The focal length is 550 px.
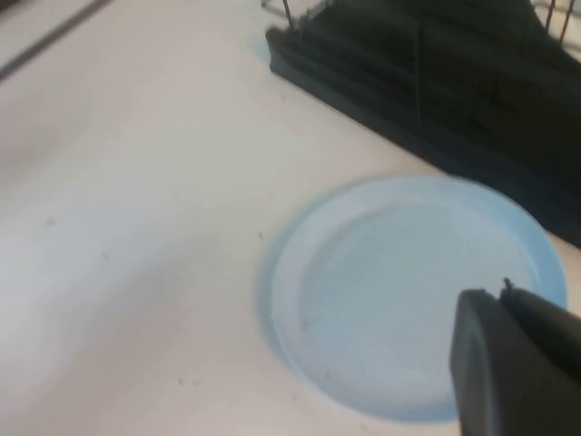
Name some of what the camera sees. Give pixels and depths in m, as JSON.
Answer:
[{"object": "blue plate", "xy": [408, 290], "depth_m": 0.384}]

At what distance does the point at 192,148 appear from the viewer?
521 millimetres

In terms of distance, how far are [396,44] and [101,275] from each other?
13.11 inches

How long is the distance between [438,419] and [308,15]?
1.350 feet

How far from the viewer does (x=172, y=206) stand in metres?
0.48

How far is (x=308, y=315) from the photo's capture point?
385 millimetres

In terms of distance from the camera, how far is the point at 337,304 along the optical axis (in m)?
0.39

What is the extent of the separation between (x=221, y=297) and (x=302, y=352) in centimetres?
8.1

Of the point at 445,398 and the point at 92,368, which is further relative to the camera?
the point at 92,368

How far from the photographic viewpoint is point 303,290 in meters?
0.40

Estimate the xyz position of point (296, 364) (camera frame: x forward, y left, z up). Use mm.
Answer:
(358, -9, -92)

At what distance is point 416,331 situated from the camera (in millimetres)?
364

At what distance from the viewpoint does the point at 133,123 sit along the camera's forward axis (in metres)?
0.56

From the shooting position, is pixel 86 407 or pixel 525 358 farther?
pixel 86 407

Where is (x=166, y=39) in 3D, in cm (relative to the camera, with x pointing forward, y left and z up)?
(64.5, 13.6, 21.6)

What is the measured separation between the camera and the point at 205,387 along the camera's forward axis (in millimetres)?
371

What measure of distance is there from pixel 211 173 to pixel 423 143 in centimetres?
18.7
